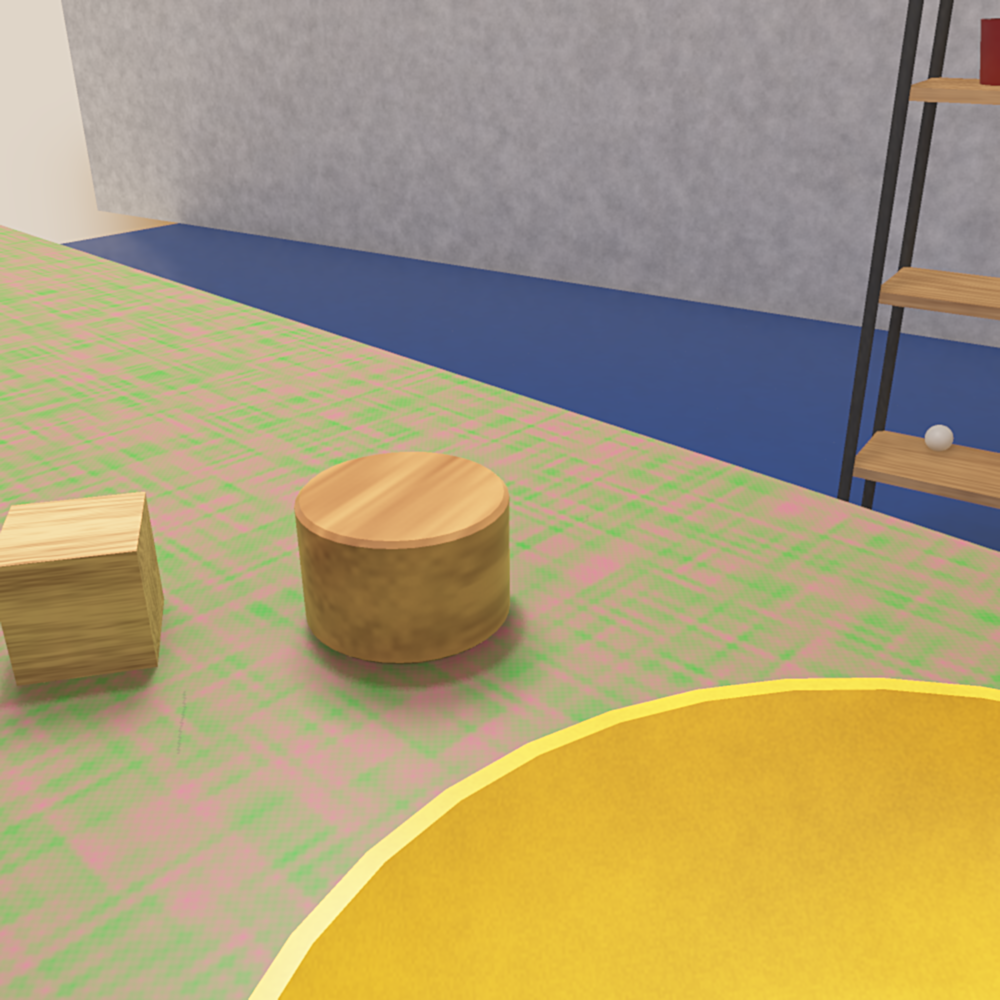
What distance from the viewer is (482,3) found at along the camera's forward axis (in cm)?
364.7

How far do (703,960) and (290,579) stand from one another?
16.2 centimetres

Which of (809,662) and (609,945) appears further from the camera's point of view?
(809,662)

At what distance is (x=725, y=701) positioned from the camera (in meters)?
0.166

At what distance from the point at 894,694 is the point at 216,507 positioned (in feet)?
0.716

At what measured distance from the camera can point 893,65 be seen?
3.018 m

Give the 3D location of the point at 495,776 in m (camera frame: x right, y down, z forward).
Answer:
(-0.001, 0.039, 0.150)

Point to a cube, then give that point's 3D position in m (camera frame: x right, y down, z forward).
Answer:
(80, 588), at (-0.093, 0.020, 0.236)

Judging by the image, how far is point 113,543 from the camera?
0.782 ft

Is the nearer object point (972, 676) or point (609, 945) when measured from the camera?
point (609, 945)

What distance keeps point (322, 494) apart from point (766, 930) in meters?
0.143

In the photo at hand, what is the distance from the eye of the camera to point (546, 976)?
0.146m

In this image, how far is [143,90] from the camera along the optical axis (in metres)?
4.708

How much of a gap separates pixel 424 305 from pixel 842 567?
11.218 ft

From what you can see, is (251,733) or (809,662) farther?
(809,662)

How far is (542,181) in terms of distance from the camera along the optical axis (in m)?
3.779

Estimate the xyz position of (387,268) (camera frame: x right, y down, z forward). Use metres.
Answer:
(-0.434, -0.893, 4.089)

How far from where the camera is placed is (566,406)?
2.753m
